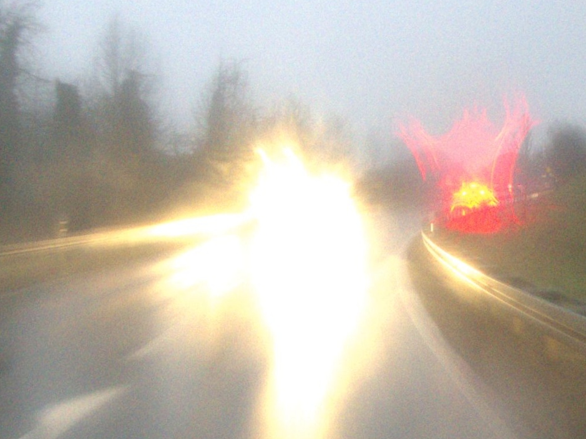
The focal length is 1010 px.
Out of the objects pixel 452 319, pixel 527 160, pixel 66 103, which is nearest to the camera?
pixel 452 319

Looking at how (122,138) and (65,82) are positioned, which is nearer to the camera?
(122,138)

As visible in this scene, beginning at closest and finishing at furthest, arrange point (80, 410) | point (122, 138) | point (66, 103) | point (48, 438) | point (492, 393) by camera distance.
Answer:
point (48, 438) < point (80, 410) < point (492, 393) < point (122, 138) < point (66, 103)

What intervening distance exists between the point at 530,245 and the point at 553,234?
209 cm

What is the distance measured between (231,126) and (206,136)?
4.52ft

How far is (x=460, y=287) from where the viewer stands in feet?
65.4

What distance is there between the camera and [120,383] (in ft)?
28.2

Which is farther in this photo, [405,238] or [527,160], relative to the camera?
[527,160]

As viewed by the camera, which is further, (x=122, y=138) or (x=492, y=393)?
(x=122, y=138)

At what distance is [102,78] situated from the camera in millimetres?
37701

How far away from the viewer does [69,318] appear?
22.6 metres

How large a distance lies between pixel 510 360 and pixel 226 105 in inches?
1678

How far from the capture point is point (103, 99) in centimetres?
3800

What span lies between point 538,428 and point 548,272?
1647 centimetres

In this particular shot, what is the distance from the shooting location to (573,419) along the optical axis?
776 centimetres

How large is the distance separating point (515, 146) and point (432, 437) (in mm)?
57617

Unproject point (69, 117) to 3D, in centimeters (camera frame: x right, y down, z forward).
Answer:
(-1557, -680, 7068)

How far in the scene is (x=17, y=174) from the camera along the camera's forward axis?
6510cm

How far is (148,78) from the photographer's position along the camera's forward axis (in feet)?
126

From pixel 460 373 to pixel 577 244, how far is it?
16.2 meters

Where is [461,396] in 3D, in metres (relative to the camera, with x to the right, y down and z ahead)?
(1.45, 1.46, 8.66)

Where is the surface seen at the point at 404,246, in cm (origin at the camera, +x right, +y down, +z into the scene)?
(268, 62, 2420)

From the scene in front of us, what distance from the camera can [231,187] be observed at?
2093 inches
